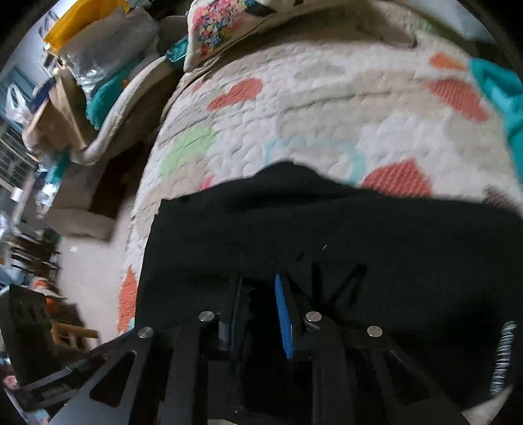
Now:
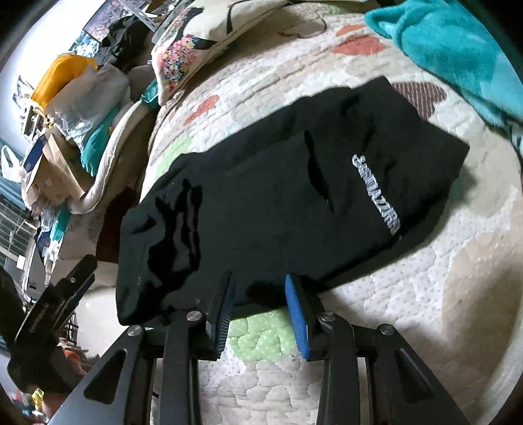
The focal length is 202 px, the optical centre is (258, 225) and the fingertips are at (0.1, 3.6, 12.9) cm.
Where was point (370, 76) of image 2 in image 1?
[467, 157]
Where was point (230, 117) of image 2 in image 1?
[273, 126]
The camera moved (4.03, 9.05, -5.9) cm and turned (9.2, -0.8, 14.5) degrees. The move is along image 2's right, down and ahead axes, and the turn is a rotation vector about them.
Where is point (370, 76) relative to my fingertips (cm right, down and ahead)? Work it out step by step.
Match in image 1: (467, 157)
Lens distortion: too large to triangulate
Depth by eye ≈ 16.7 cm
Right of the camera ≈ 13.7 cm
Down from the camera ≈ -18.1 cm
Offset = (right, down, depth) − fingertips = (13.7, -18.1, 16.7) − (0.1, 3.6, 12.9) = (13.6, -21.7, 3.8) cm
Between the fingers? no
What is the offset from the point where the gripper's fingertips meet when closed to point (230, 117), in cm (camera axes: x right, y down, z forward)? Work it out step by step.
Match in image 1: (273, 126)
Lens distortion: too large to triangulate
Depth by eye ≈ 27.9 cm
Right of the camera ≈ -4.4 cm
Down from the camera ≈ -16.8 cm
Offset = (right, down, depth) − fingertips = (-4.4, -16.8, 27.9) − (0.1, 3.6, 12.9) = (-4.5, -20.4, 15.0) cm
Between the fingers? no
